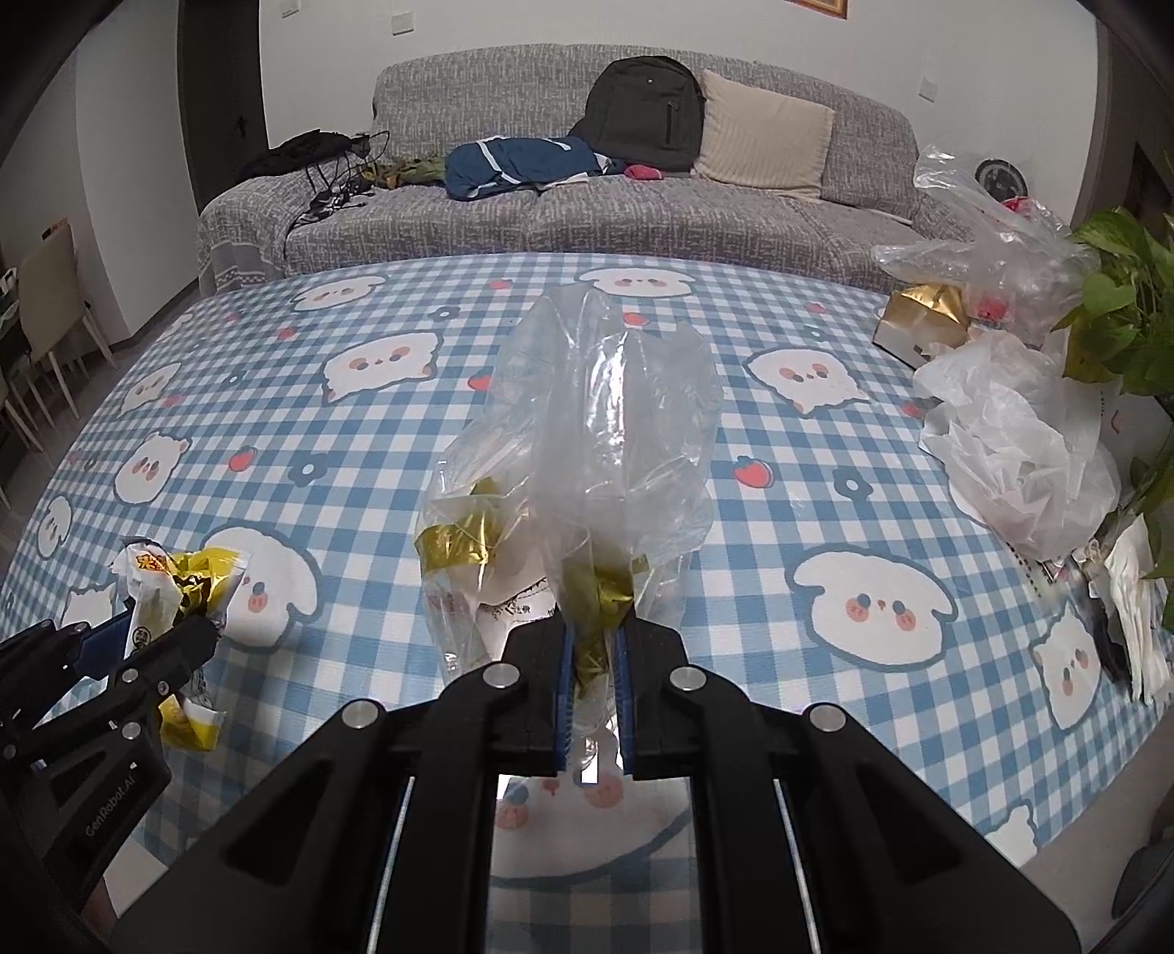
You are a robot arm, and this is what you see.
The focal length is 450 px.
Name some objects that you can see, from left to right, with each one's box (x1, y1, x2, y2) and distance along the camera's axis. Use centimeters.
gray sofa: [199, 44, 968, 294]; 101.1 cm
blue jacket: [444, 136, 623, 200]; 91.0 cm
black backpack: [569, 56, 704, 172]; 99.2 cm
beige pillow: [693, 70, 835, 198]; 99.2 cm
gold box: [873, 285, 970, 368]; 33.3 cm

